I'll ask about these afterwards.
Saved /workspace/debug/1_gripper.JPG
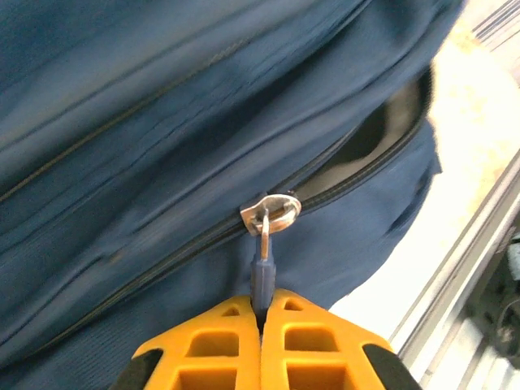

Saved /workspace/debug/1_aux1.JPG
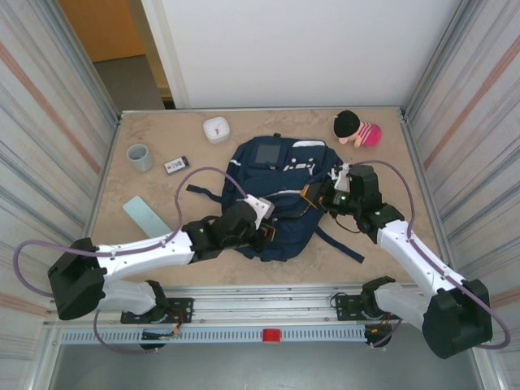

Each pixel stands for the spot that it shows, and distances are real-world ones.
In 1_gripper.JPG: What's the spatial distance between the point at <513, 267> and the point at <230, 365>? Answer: 14.0 inches
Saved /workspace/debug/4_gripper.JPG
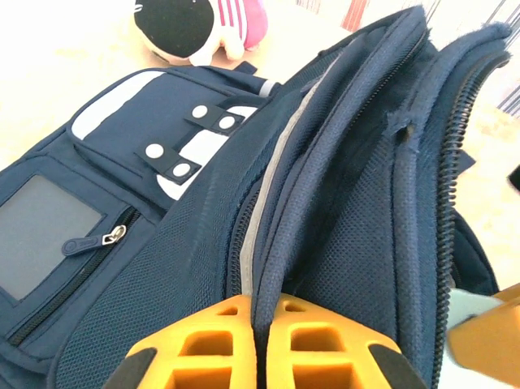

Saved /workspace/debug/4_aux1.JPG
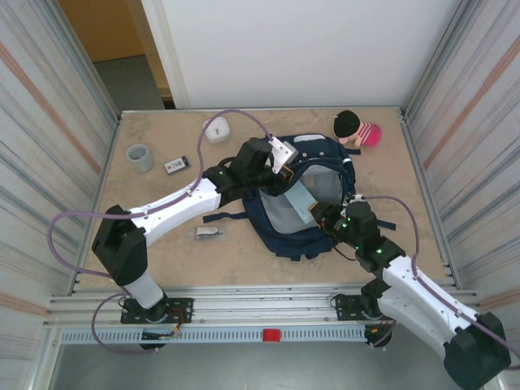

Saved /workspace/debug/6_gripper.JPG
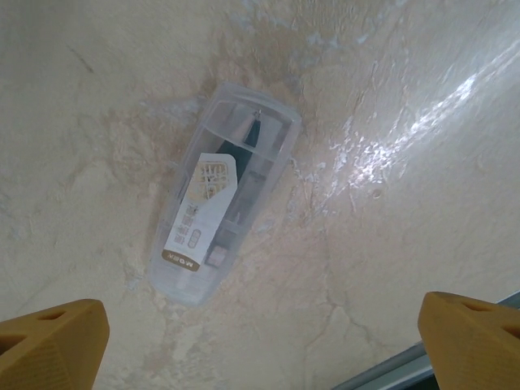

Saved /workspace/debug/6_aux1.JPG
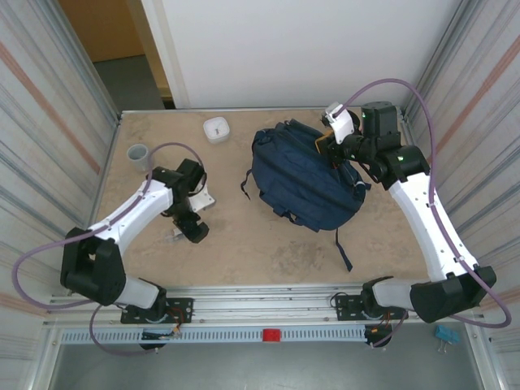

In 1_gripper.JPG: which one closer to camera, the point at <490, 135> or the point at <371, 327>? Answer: the point at <371, 327>
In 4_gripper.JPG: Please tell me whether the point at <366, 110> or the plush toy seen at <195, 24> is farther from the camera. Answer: the plush toy seen at <195, 24>
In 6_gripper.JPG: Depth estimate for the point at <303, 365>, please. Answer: 9.3 inches
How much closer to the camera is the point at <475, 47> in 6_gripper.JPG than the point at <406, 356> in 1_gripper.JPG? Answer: 4.4 inches
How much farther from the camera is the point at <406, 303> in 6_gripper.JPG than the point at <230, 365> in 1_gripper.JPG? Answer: 5.6 inches
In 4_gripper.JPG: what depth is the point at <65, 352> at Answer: 6.4 inches
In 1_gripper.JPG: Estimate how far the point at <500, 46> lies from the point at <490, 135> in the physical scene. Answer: 8.3 inches
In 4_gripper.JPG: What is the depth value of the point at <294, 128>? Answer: 3.7 inches
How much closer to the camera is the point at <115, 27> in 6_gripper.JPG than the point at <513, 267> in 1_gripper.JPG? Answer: 6.4 inches
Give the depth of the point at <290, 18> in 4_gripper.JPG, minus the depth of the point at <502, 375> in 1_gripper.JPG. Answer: 9.9 inches
